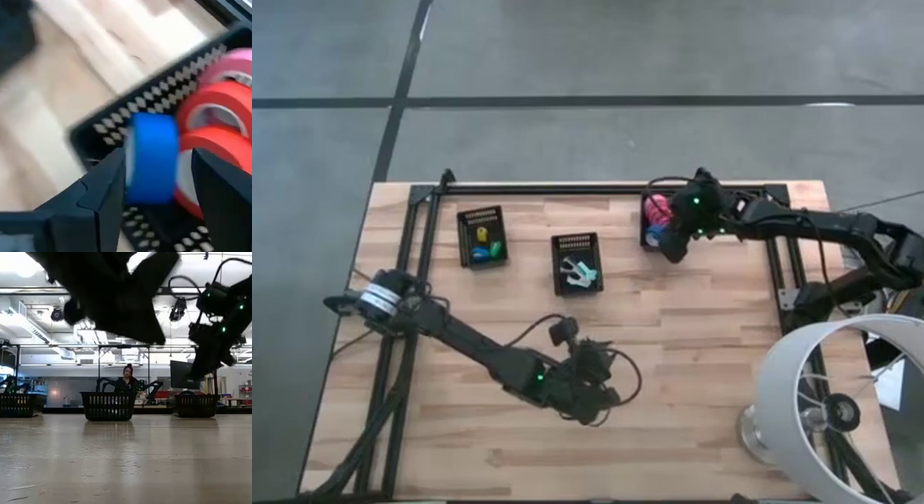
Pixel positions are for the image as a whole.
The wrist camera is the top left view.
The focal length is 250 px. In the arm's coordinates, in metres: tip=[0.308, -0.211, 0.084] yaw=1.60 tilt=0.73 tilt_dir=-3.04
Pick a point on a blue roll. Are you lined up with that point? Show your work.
Blue roll: at (152, 159)
Where the gripper would land if it went straight down: (164, 173)
Offset right in the picture: about -0.006 m
Offset up in the picture: about 0.007 m
Picture right, in the arm's axes = (cos(yaw), sin(yaw)) = (cos(1.60), sin(1.60)) = (-0.029, 1.000)
Picture up, in the arm's axes = (-sin(yaw), cos(yaw)) = (-1.000, -0.029)
Move = offset right * picture right + offset up * picture up = -0.006 * (-0.029, 1.000) + 0.007 * (-1.000, -0.029) = (-0.007, -0.006) m
Target = tip + move = (0.308, -0.211) + (-0.007, -0.006) = (0.301, -0.217) m
Length of the move = sqrt((-0.007)^2 + (-0.006)^2) = 0.009 m
Lined up (within 0.02 m)? 0.009 < 0.02, so yes
